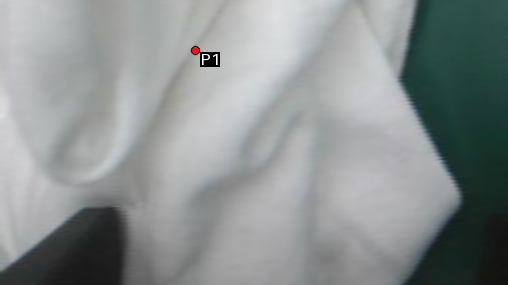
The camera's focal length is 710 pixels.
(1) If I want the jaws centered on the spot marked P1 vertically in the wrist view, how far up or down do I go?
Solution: 3.3 cm up
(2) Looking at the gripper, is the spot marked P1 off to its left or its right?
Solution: left
